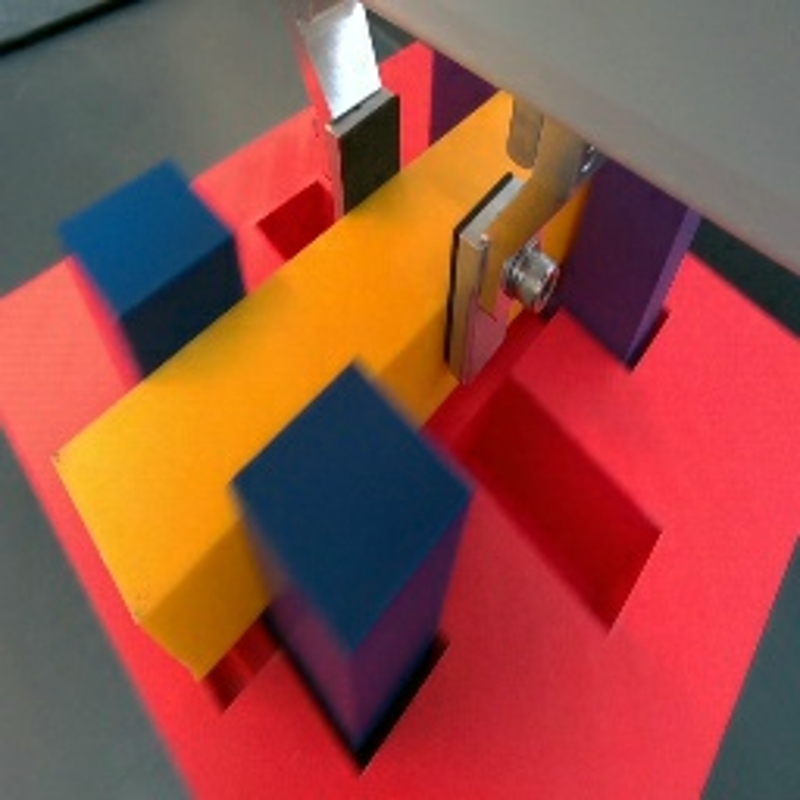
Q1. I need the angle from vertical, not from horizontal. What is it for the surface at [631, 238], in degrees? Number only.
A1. 0

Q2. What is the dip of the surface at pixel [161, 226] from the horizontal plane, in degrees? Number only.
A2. 0

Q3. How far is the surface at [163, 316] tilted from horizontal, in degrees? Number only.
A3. 88

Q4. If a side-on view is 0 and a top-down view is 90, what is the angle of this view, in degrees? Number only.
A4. 56

